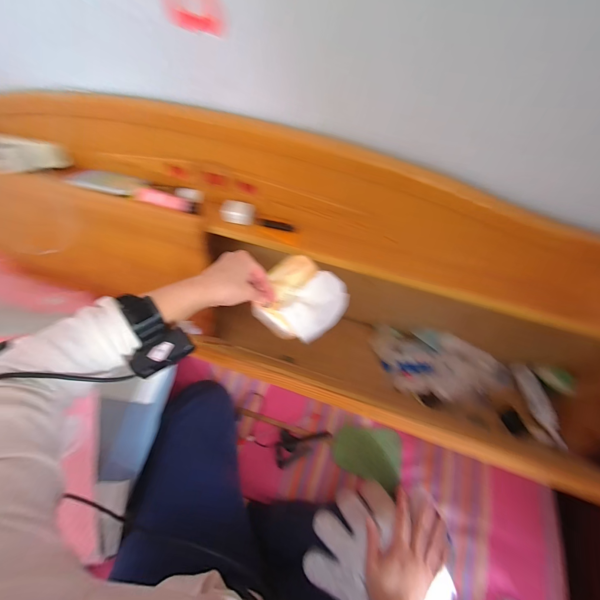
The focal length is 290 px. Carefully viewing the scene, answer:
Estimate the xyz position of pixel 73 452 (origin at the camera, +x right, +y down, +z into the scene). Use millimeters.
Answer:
(-370, 249, 469)

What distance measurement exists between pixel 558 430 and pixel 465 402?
20.5 cm

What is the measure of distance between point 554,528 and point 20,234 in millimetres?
1311

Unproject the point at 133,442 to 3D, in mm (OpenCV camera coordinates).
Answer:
(-303, 260, 522)

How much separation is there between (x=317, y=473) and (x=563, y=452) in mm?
522

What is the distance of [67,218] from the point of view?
2.139 feet

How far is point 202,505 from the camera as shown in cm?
51.0

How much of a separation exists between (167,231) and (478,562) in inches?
38.80

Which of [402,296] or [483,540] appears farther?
[402,296]

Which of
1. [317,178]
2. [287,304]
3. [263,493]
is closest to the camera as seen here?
[287,304]

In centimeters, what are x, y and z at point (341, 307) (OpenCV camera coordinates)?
(7.6, 1.3, 52.1)

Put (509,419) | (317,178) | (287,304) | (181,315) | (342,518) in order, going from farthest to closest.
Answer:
(317,178)
(509,419)
(342,518)
(287,304)
(181,315)

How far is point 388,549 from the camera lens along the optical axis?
1.533 ft

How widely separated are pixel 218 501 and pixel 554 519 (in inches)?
26.75

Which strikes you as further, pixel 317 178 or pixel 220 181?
pixel 317 178

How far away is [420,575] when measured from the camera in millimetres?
443

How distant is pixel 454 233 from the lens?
0.727 meters

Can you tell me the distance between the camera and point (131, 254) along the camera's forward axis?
739 millimetres

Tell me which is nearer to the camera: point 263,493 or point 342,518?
point 342,518

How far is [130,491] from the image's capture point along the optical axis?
0.506 m

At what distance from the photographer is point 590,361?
0.576 m

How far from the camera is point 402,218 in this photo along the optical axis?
0.783 m

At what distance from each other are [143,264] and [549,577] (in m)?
1.113
